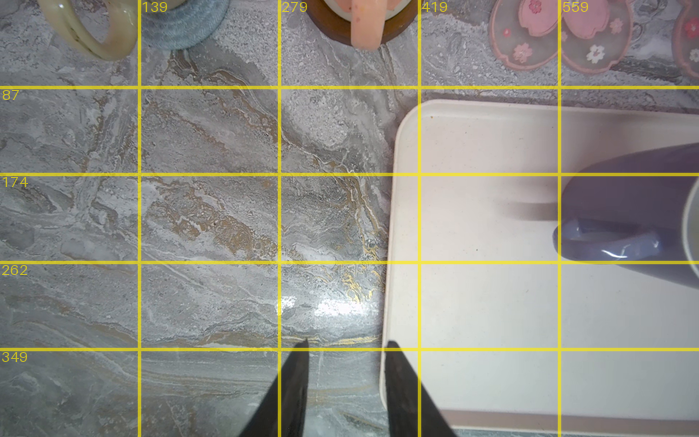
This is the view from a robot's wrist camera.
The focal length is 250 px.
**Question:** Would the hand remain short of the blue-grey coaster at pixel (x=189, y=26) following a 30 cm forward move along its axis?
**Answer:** No

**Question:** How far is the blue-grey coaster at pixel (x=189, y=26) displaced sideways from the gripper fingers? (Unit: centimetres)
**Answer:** Left by 12.6 cm

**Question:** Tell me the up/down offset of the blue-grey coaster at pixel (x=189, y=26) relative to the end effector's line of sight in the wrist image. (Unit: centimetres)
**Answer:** Up by 12.6 cm

